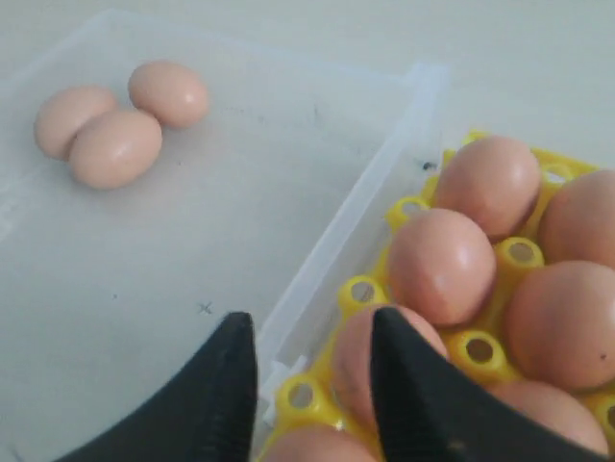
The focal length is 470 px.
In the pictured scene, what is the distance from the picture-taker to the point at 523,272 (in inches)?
7.35

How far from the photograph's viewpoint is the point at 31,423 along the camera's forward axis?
0.220 m

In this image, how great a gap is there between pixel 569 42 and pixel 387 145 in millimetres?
232

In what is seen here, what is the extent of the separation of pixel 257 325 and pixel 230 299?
0.477ft

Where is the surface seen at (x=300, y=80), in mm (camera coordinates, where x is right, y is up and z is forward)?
(-3, 78, 280)

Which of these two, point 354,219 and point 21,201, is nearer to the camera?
point 354,219

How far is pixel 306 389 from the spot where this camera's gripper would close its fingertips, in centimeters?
5.7

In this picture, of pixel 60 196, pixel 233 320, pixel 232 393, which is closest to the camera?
pixel 232 393

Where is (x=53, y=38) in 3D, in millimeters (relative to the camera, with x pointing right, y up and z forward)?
(-228, 156, 432)

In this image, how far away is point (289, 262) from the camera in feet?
0.845

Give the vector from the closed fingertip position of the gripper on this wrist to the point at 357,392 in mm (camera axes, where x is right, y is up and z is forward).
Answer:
(16, -26, 39)

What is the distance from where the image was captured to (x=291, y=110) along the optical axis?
1.017 feet

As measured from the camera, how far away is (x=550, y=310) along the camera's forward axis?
0.524 ft

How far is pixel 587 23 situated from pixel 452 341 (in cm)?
31.6

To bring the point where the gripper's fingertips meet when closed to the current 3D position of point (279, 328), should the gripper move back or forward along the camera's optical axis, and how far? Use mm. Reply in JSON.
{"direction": "forward", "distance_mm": 41}

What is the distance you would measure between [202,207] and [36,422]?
0.441 feet

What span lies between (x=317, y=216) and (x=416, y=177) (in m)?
0.063

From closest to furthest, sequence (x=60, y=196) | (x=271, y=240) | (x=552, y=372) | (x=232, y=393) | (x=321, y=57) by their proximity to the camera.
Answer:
(x=232, y=393) < (x=552, y=372) < (x=271, y=240) < (x=60, y=196) < (x=321, y=57)

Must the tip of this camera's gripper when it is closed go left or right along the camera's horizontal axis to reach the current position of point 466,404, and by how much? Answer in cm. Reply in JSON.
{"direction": "right", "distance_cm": 2.3}

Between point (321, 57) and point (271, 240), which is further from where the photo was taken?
point (321, 57)

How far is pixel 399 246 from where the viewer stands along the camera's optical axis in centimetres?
18.5

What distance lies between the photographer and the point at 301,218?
10.78 inches

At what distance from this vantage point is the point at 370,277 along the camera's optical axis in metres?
0.198

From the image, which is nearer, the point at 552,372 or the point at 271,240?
the point at 552,372

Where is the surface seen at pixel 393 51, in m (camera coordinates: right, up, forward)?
(0.068, 0.125, 0.369)

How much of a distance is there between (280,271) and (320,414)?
4.05 inches

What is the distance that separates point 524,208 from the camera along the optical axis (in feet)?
0.655
